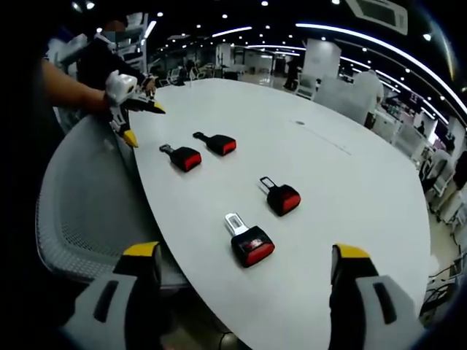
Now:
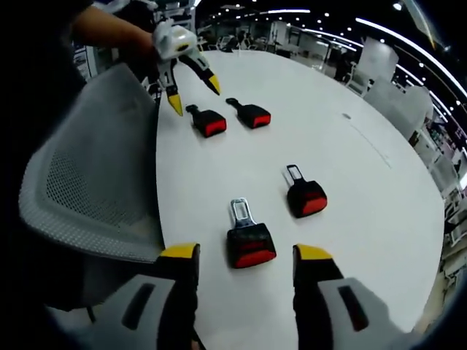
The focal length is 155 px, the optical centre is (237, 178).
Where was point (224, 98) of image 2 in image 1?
[191, 133]
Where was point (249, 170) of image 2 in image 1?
[230, 190]
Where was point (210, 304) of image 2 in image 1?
[236, 304]
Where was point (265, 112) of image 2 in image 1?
[230, 139]
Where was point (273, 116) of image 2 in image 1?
[237, 141]
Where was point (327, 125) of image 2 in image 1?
[284, 136]
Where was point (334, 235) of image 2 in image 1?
[315, 220]
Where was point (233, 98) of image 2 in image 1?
[199, 132]
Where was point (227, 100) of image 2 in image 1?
[194, 135]
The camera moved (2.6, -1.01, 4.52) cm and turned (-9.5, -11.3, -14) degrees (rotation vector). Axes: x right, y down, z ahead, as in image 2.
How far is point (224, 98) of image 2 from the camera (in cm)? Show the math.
In image 1: (191, 133)
Lens distortion: too large to triangulate
Depth by eye ≈ 41.0 cm
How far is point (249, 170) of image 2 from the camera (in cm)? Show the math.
In image 1: (230, 190)
Lens distortion: small
Without the rotation = (230, 190) rotated by (9.5, 11.3, 14) degrees = (261, 166)
Shift in x = 261 − 249 = 12 px
Pixels from centre = 261 − 237 = 24 px
Depth = (focal length × move right − pixels from centre × move ahead) / shift = (155 × 2.6 − 24 × 4.52) / 12 = (403 − 108.48) / 12 = 294.52 / 12 = 24.5 cm
